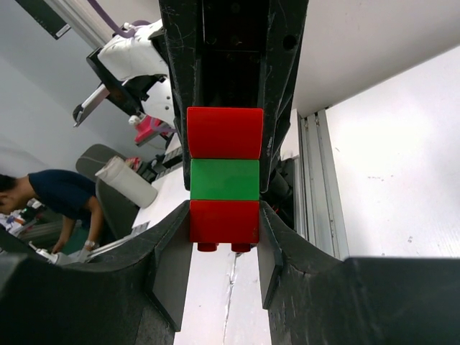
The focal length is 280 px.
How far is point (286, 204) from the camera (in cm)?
54.9
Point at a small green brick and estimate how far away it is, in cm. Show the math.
Pixel: (218, 179)
Edge pixels: (191, 179), (258, 180)
Span in pixels = √((258 − 191)² + (180 − 179)²) = 67 px
Real span ≈ 3.0 cm
Distance = focal length × real span ÷ span in pixels = 280 × 3.0 ÷ 67 = 12.5 cm
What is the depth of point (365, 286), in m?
0.032
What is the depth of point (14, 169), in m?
2.429
